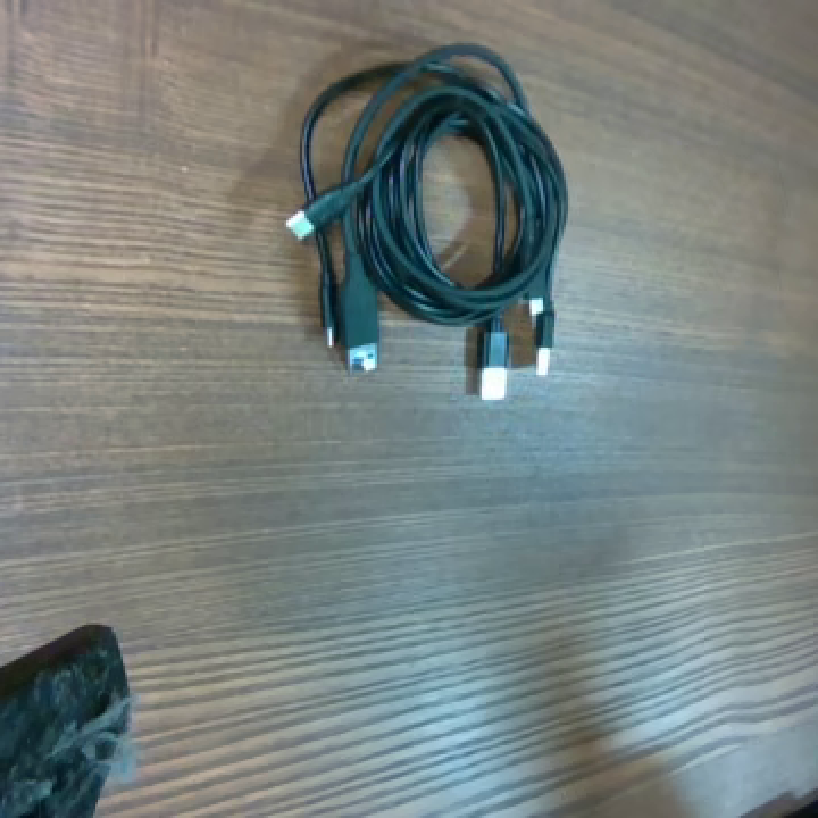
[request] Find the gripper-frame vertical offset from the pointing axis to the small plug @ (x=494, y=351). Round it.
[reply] 0.05 meters down
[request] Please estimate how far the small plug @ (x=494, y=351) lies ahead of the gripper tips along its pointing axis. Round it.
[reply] 0.23 meters
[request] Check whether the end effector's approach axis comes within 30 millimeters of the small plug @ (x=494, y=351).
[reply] no
